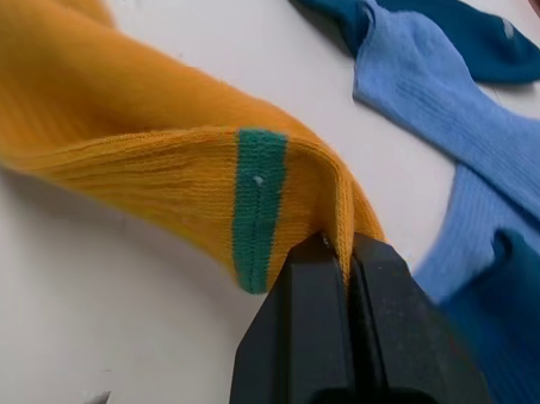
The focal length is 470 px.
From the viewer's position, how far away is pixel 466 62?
0.28 metres

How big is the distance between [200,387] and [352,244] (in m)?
0.06

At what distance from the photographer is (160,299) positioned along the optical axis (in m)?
0.13

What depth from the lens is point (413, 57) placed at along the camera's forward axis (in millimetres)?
238

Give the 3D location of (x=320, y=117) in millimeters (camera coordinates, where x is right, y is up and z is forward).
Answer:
(21, 36, 198)

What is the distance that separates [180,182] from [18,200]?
51mm

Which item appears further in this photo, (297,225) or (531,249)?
(531,249)

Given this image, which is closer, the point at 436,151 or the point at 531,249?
the point at 531,249

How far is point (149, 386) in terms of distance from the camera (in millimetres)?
116

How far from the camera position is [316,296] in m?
0.07

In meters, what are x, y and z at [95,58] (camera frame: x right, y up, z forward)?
(-0.045, 0.037, 0.122)

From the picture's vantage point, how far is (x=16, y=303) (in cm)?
11.3

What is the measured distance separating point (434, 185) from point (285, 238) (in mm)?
131

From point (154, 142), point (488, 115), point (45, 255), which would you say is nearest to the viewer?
point (154, 142)

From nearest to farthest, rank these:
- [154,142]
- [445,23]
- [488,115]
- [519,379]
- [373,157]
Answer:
[154,142] → [519,379] → [373,157] → [488,115] → [445,23]

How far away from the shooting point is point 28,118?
5.02 inches

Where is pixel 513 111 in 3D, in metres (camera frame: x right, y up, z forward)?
(0.141, 0.052, 0.261)

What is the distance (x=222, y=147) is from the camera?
9.6 centimetres

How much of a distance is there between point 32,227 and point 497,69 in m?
0.28

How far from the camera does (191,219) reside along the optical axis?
0.354ft

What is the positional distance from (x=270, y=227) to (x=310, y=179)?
15 mm

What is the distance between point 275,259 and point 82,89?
6.8cm

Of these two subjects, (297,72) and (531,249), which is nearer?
(531,249)
